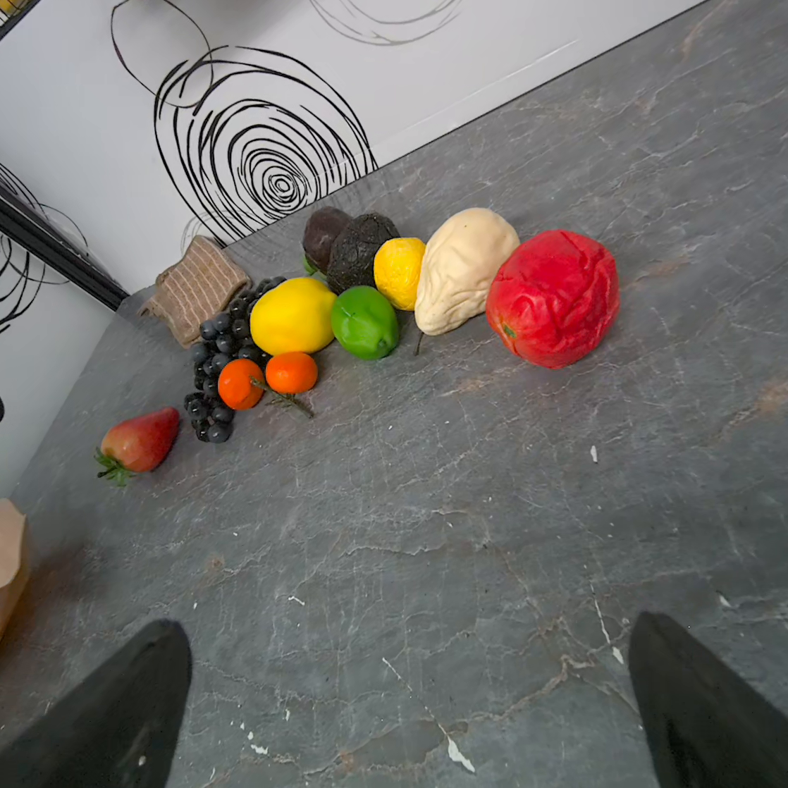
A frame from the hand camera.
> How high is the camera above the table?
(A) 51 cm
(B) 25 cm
B
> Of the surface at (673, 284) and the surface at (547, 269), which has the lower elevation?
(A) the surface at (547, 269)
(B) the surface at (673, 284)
B
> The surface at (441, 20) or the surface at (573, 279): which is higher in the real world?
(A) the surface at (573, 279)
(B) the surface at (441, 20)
B
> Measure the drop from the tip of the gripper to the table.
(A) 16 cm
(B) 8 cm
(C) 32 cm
A
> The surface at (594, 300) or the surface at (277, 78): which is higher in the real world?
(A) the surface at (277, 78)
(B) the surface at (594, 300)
A
